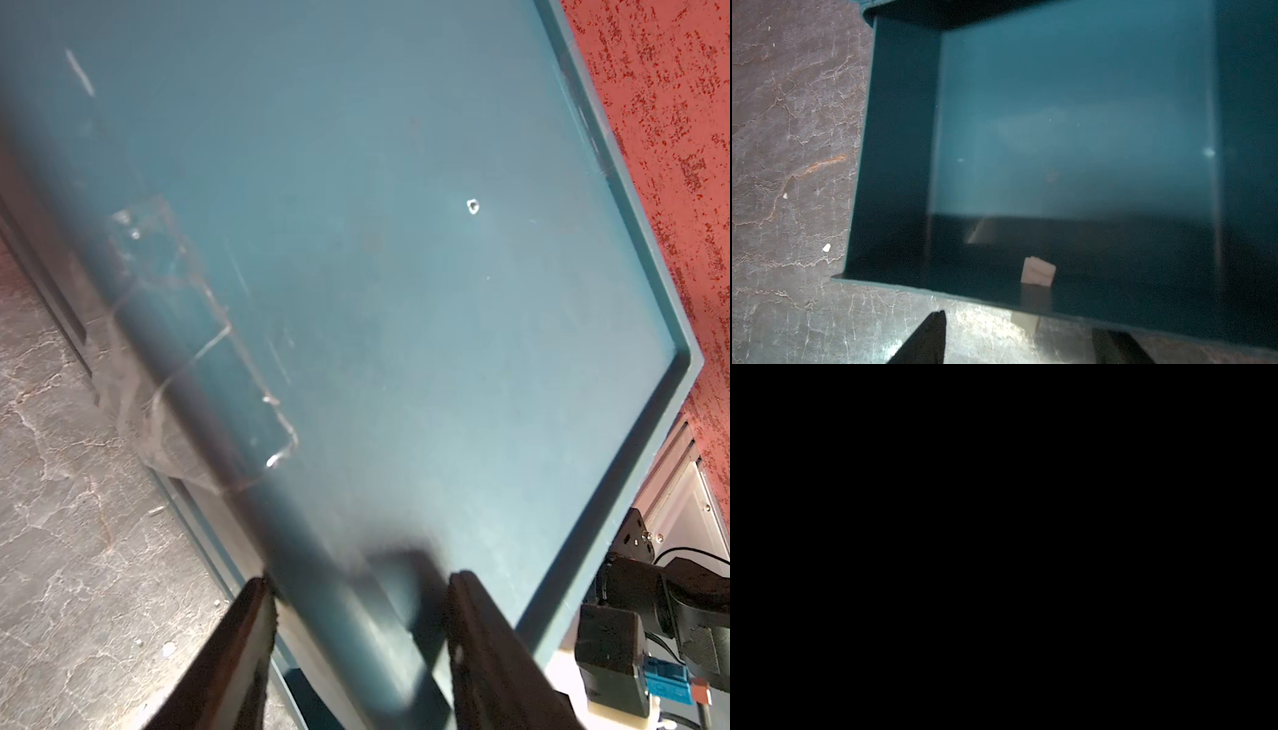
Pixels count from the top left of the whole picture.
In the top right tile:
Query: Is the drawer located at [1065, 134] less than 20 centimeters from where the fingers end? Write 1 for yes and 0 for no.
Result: 1
